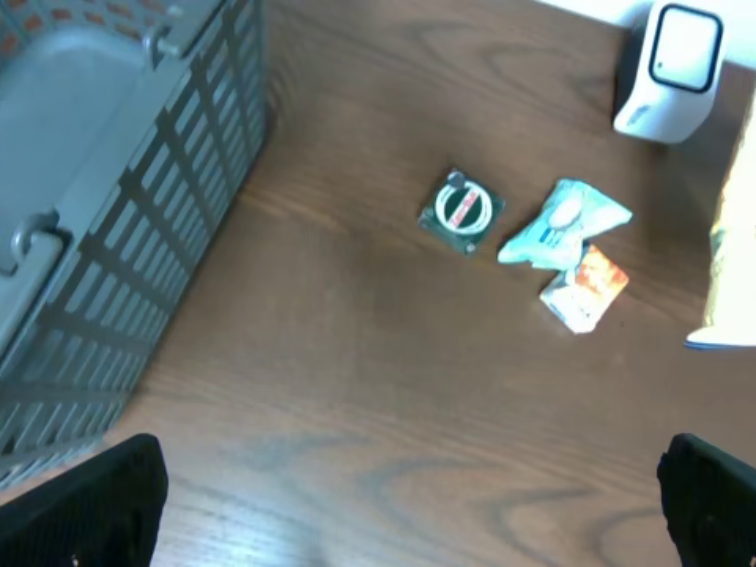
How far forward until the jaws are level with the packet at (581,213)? about 15.9 in
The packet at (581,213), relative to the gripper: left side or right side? right
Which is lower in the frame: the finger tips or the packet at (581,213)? the finger tips
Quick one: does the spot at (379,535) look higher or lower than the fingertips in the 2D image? lower
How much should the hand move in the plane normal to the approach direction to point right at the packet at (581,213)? 6.6 in to the right / 3.3 in down
